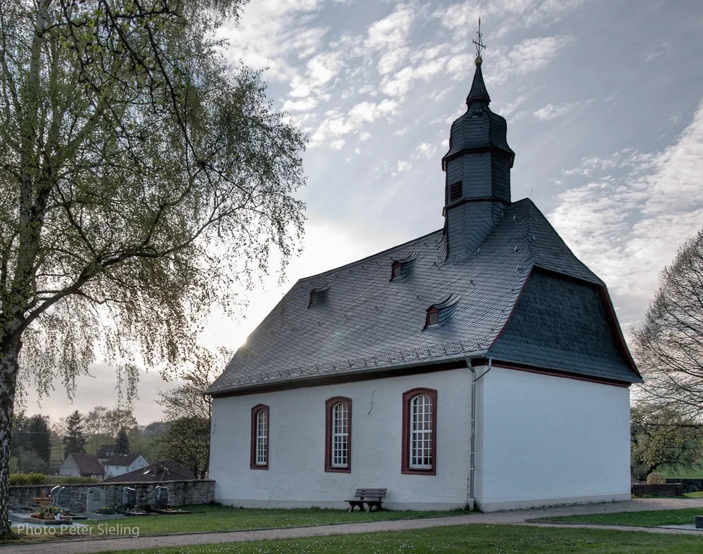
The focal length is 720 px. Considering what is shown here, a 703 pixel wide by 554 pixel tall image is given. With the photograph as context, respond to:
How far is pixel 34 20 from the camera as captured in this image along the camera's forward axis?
1162cm

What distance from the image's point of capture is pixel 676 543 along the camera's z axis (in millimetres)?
9477

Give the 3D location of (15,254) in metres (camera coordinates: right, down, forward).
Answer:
(-4.78, -0.33, 10.28)

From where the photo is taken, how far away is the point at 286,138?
13.1 meters

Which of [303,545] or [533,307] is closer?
[303,545]

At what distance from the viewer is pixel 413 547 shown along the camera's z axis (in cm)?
941

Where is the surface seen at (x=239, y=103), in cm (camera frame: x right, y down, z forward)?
(-201, -311, 1297)

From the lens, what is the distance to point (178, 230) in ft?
38.0

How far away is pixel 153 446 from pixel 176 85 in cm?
3994

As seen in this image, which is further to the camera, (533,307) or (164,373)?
(533,307)

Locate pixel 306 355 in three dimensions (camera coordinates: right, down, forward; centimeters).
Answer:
(-141, 247, 2273)

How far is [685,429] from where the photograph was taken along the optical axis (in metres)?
27.8

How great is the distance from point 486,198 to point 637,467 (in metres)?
22.7

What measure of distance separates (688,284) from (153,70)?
25527mm

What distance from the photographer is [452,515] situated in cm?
1513

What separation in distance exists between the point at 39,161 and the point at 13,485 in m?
15.0

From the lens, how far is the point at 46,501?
19.7m

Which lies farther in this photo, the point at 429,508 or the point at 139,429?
the point at 139,429

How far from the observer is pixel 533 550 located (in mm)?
9219

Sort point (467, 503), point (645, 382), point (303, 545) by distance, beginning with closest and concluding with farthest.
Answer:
point (303, 545) < point (467, 503) < point (645, 382)

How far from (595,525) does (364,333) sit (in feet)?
32.3

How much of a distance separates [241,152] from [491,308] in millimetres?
7971

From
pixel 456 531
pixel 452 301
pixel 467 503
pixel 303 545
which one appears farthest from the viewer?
pixel 452 301
